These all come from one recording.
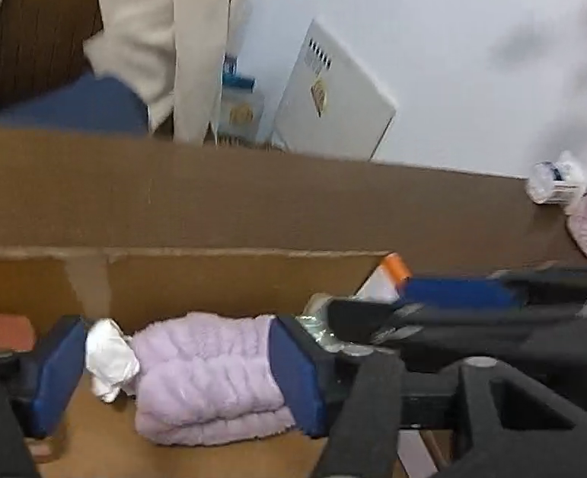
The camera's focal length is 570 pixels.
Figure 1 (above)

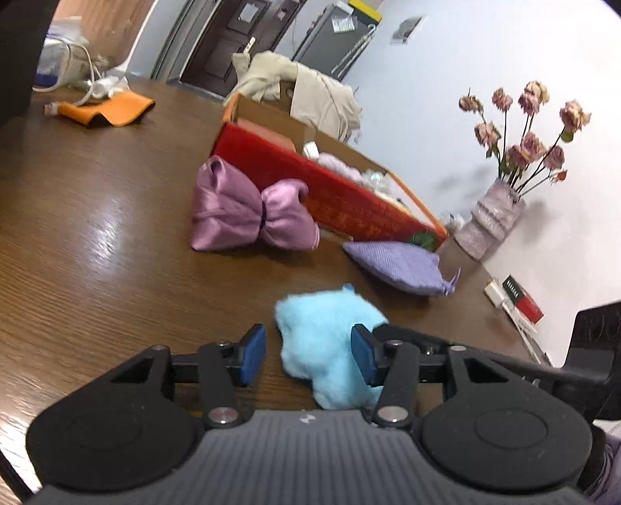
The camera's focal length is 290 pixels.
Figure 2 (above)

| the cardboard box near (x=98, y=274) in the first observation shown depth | 26.6 cm |
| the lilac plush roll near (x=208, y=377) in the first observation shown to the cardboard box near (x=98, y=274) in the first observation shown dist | 7.3 cm |
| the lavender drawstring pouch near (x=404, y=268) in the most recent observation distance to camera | 28.6 cm |
